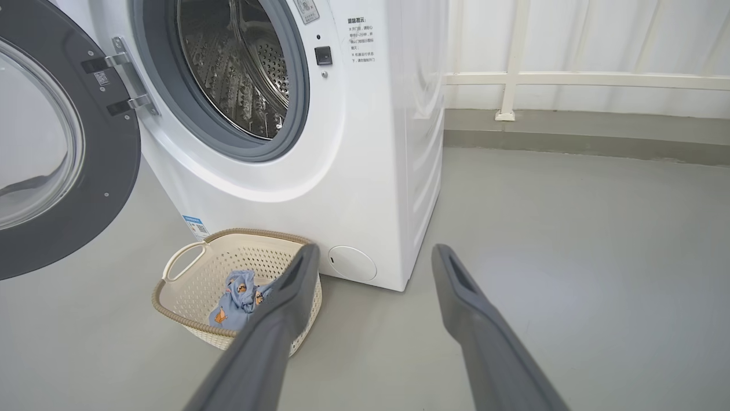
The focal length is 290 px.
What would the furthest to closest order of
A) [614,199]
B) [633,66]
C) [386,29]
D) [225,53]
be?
[633,66] > [614,199] > [225,53] > [386,29]

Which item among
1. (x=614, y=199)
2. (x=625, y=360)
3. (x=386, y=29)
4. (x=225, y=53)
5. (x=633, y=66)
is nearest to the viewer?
(x=386, y=29)

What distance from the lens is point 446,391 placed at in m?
0.444

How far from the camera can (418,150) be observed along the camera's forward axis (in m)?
0.514

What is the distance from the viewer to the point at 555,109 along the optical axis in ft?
3.708

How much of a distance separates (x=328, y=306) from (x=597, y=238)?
2.087 feet

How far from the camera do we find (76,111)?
0.436 m

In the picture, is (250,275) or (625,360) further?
(250,275)

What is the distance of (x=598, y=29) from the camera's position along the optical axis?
0.887m

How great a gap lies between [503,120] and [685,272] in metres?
0.724

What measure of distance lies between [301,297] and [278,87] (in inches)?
23.43

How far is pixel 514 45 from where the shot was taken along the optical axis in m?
0.960

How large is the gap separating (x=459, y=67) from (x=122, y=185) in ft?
3.611

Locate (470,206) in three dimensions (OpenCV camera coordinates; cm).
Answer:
(30.1, 0.3, 81.8)

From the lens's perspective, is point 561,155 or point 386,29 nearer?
point 386,29

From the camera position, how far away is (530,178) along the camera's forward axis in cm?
89.5

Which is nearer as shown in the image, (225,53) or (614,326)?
(614,326)

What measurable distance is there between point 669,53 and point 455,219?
87.6 cm

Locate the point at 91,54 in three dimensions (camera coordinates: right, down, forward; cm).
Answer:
(-44.4, -24.5, 44.3)

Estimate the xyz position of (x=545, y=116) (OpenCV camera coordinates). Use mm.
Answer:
(695, -341, 1093)

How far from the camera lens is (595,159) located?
942 mm

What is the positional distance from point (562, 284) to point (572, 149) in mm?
619

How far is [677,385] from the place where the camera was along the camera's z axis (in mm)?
396
